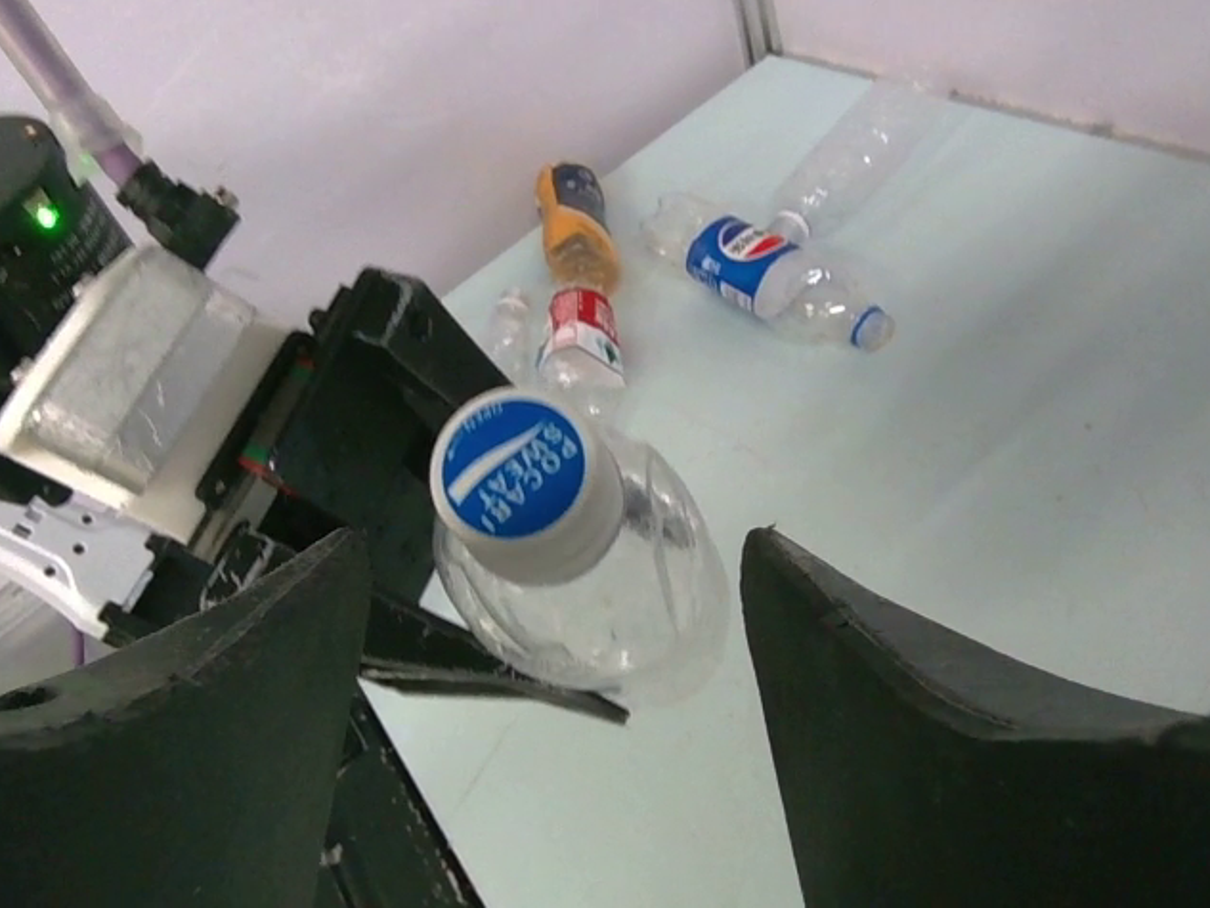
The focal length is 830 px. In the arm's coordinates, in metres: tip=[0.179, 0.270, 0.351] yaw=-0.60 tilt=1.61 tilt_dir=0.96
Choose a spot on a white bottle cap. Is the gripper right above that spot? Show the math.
White bottle cap: at (522, 463)
Going straight down, the gripper lands at: (551, 548)
Offset right in the image ≈ 0.004 m
Offset up in the image ≈ 0.000 m
Image right, in the arm's axes = (cos(yaw), sin(yaw)) = (cos(-0.60), sin(-0.60)) = (0.825, -0.565)
Image up, in the arm's axes = (-sin(yaw), cos(yaw)) = (0.565, 0.825)
Move = offset right · image right + offset up · image up = 0.004 · (0.825, -0.565) + 0.000 · (0.565, 0.825) = (0.003, -0.002) m
New position = tip + move = (0.179, 0.270) + (0.003, -0.002) = (0.182, 0.268) m
Length of the move = √(0.003² + (-0.002)²) = 0.004 m
Lined up (within 0.02 m)? 0.004 < 0.02, so yes
